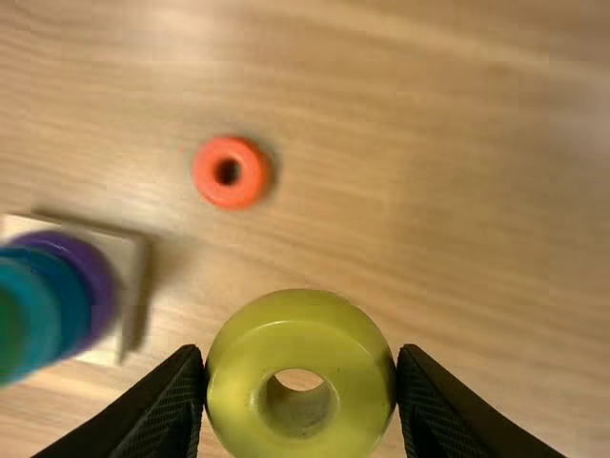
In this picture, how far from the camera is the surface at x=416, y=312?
Roughly 238 mm
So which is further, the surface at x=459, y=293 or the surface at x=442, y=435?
The surface at x=459, y=293
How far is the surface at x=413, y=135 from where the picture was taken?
Roughly 224 mm
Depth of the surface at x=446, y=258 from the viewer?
Roughly 232 mm
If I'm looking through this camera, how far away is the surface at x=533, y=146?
Roughly 222 mm
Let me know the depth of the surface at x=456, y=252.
Roughly 232 mm
